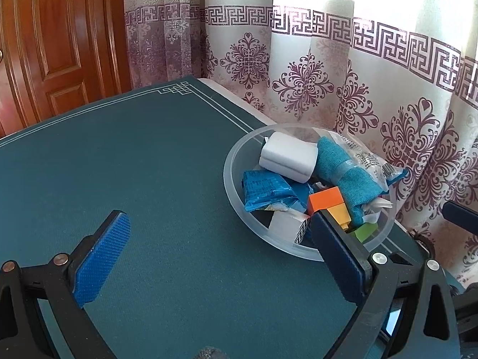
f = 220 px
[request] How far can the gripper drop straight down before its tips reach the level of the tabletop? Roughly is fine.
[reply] 10 cm.
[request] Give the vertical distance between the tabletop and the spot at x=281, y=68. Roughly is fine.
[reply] 10 cm.
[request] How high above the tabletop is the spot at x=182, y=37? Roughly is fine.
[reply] 11 cm.
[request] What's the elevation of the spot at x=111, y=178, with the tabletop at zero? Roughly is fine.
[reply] 0 cm.
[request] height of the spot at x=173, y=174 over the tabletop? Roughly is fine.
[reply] 0 cm.
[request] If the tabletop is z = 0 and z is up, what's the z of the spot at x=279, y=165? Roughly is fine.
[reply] 5 cm.
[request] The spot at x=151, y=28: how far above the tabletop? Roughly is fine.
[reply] 14 cm.
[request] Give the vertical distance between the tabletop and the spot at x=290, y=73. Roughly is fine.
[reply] 10 cm.
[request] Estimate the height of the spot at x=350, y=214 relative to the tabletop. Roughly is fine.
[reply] 6 cm.
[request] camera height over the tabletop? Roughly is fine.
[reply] 21 cm.
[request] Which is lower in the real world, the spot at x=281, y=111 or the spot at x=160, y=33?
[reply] The spot at x=281, y=111.
